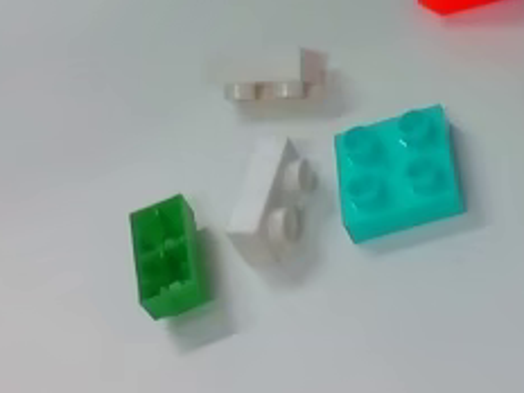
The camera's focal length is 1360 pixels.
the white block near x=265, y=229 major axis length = 3.5 cm
